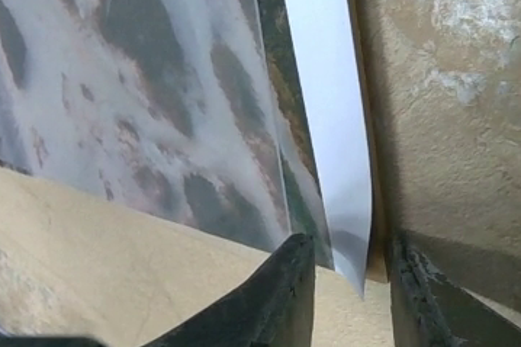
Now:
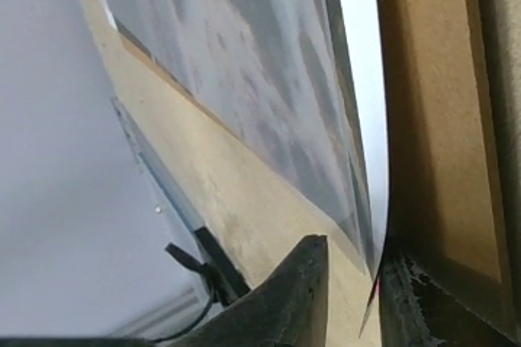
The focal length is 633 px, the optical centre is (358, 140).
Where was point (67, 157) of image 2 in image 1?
out of view
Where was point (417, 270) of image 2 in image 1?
on the gripper
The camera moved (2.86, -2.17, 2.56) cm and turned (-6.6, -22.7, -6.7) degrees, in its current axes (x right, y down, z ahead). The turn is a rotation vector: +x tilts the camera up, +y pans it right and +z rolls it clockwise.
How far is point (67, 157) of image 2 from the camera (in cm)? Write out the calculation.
Same point in image 1: out of view, so can't triangulate
Depth by eye ≈ 59.4 cm
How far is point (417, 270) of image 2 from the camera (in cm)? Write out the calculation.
Same point in image 1: it moves with the camera, so can't triangulate
Depth by eye ≈ 11.4 cm
